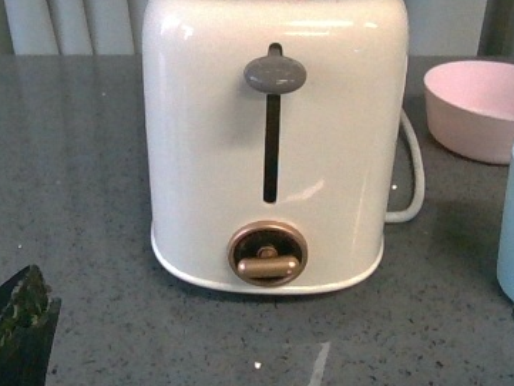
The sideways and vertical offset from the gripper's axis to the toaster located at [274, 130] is 1.3 centimetres right and 4.5 centimetres down.
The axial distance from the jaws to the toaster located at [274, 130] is 14.0 centimetres.
